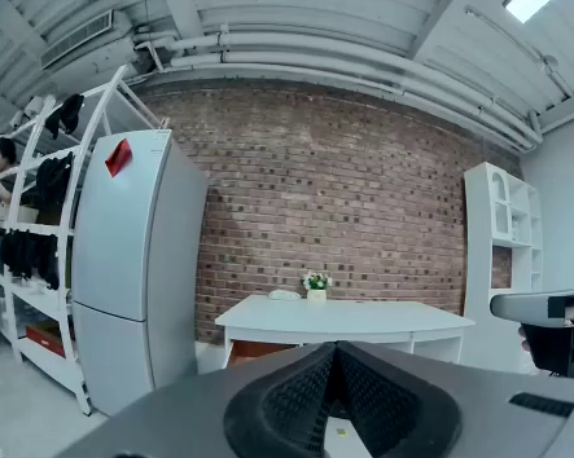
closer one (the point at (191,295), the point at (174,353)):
the point at (174,353)
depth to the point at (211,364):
1.20 m
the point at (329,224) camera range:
1.33 m
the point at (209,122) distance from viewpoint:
1.48 m
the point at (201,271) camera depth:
1.31 m
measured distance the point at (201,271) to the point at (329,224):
0.94 m
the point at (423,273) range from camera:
1.25 m
